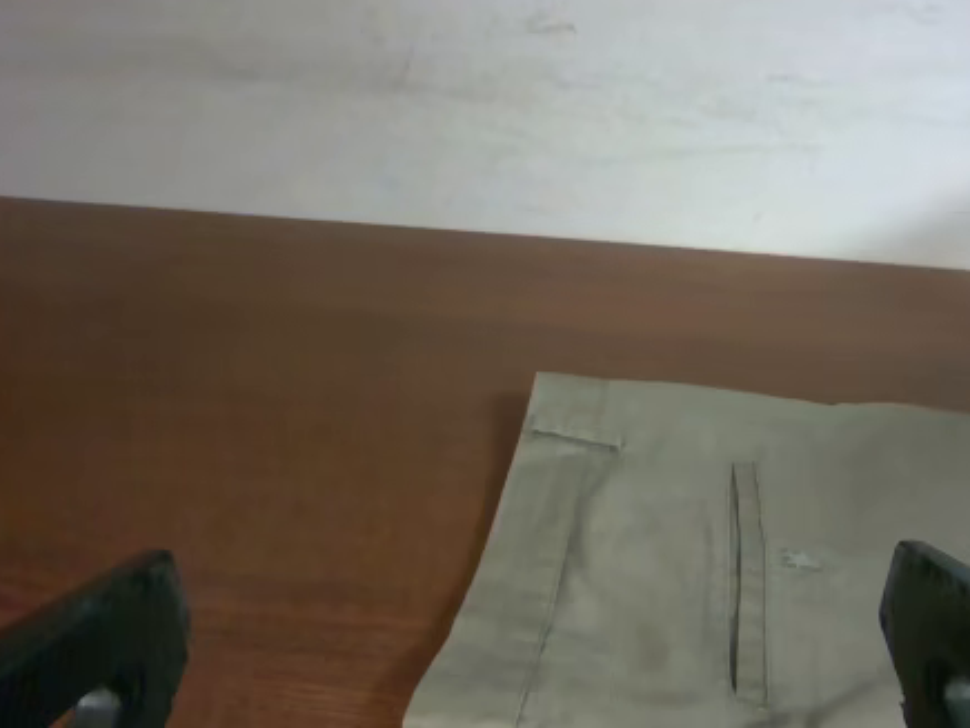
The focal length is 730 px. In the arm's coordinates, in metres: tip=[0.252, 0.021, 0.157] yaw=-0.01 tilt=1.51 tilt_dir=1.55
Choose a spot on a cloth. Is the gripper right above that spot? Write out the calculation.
Cloth: at (708, 508)
Going straight down, the gripper lands: below the picture
Gap right in the picture ≈ 0.091 m
Gap up in the picture ≈ 0.193 m
Picture right, in the arm's axes = (cos(yaw), sin(yaw)) = (cos(-0.01), sin(-0.01)) = (1.000, -0.010)
Picture up, in the arm's axes = (-sin(yaw), cos(yaw)) = (0.010, 1.000)
Move = gap right × picture right + gap up × picture up = 0.091 × (1.000, -0.010) + 0.193 × (0.010, 1.000) = (0.093, 0.192) m
Goal = tip + move = (0.252, 0.021) + (0.093, 0.192) = (0.345, 0.213) m
Length of the move = √(0.093² + 0.192²) = 0.213 m
Lined up (within 0.02 m)? 0.213 ≥ 0.02, so no
